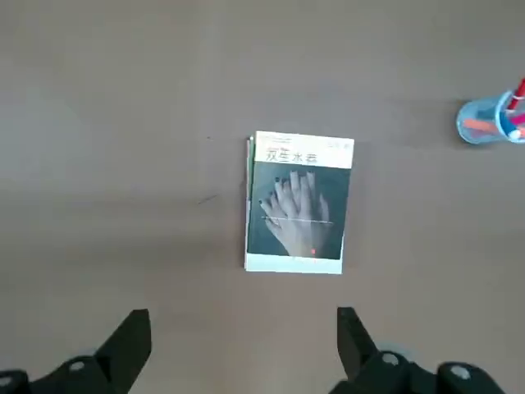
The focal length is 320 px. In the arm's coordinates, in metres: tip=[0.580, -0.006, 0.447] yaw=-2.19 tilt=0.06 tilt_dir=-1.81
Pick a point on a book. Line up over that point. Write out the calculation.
Book: pixel (298, 172)
Spot straight below the gripper: (246, 207)
Gap right in the picture ≈ 0.089 m
Gap up in the picture ≈ 0.062 m
Picture right, in the arm's axes = (cos(yaw), sin(yaw)) = (cos(-2.19), sin(-2.19)) = (-0.580, -0.814)
Picture up, in the arm's axes = (-sin(yaw), cos(yaw)) = (0.814, -0.580)
Move = gap right · picture right + gap up · picture up = 0.089 · (-0.580, -0.814) + 0.062 · (0.814, -0.580) = (-0.001, -0.108) m
Goal = tip + move = (0.580, -0.006) + (-0.001, -0.108) = (0.579, -0.114) m
Distance to move = √((-0.001)² + (-0.108)²) = 0.108 m
Lined up to begin with (within 0.02 m)? 0.108 ≥ 0.02, so no
